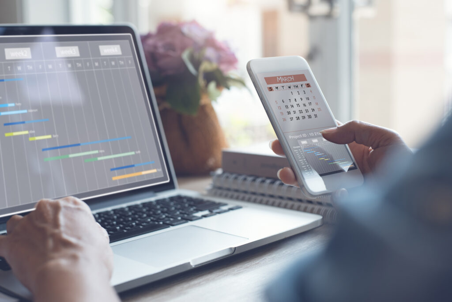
| the flower vase actual length (mm) | 152 |
| the flower vase at pixel <192, 137>–the laptop key at pixel <137, 232> distance (mm) | 364 |
| Distance (the spiral notebook at pixel <269, 193>, the laptop keyboard at pixel <157, 215>) (mm) | 150 |
